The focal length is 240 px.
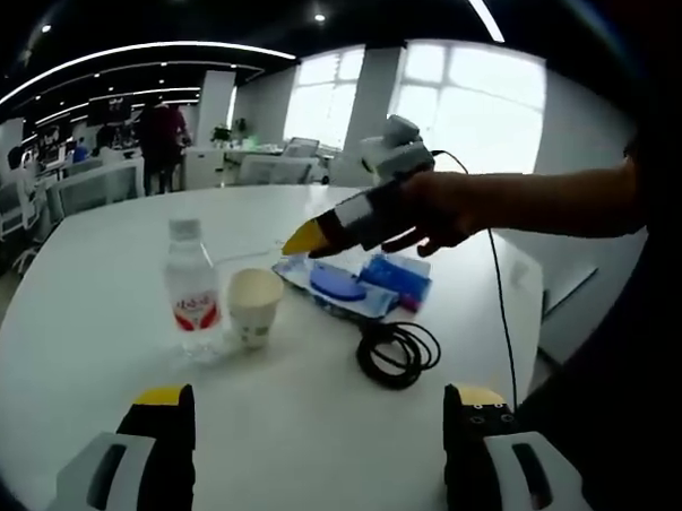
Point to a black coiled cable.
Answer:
(398, 353)

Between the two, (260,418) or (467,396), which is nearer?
(467,396)

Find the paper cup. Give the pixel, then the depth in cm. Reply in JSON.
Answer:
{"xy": [252, 305], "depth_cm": 24.4}

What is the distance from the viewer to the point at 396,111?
9.144 ft

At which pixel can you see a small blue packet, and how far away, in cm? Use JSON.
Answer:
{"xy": [396, 279], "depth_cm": 46.0}

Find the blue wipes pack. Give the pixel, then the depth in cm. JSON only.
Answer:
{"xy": [334, 287], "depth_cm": 40.9}

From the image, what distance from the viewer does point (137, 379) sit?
184mm

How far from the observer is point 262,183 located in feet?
3.613

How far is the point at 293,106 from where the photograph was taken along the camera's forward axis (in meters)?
4.256

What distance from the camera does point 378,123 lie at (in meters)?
2.971

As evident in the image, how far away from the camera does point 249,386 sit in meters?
0.234

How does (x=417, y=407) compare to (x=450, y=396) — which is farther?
(x=417, y=407)

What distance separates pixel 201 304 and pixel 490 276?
748mm

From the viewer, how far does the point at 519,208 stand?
0.179 meters

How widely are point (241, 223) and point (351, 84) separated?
12.294ft

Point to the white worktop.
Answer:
(81,315)

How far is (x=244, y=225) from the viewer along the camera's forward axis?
60.9cm

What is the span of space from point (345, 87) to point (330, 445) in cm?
429.4

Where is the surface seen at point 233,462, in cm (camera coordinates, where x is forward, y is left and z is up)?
(14.8, 10.2, -19.7)

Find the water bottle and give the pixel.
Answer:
[190,291]

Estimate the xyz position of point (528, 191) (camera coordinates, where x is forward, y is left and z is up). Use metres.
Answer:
(0.172, -0.180, 0.065)

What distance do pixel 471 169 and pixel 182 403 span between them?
9.150 feet

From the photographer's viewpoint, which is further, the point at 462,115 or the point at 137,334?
the point at 462,115
